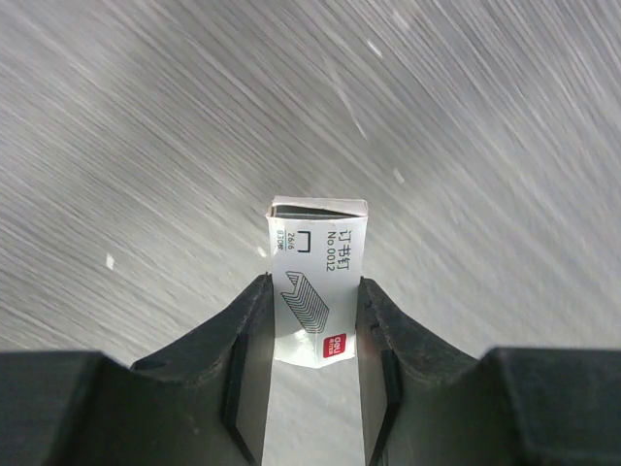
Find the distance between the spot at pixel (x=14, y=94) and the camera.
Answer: Approx. 6.4 in
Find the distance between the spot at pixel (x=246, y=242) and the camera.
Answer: Approx. 7.8 in
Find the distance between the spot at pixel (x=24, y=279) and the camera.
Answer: Approx. 7.6 in
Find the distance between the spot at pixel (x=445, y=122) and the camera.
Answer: Approx. 7.3 in
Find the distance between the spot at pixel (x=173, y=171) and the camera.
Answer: Approx. 7.1 in
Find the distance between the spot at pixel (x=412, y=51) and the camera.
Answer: Approx. 6.8 in
